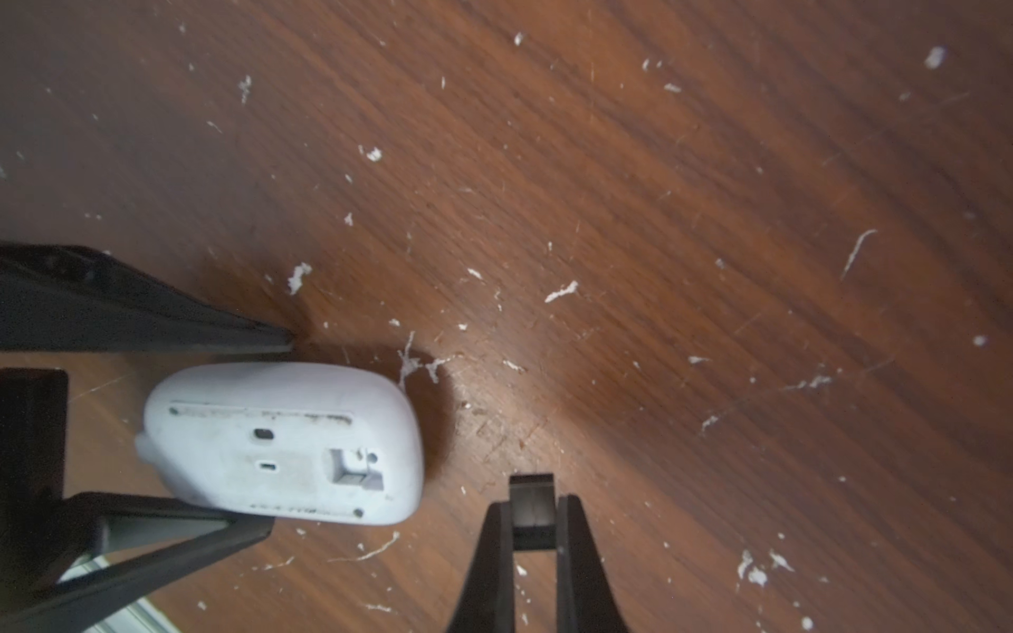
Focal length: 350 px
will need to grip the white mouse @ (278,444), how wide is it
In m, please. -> 0.055 m
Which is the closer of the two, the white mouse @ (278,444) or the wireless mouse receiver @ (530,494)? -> The wireless mouse receiver is nearer.
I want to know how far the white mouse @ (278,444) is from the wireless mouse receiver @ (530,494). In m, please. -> approx 0.097 m
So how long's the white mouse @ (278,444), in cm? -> Approximately 10.6 cm.
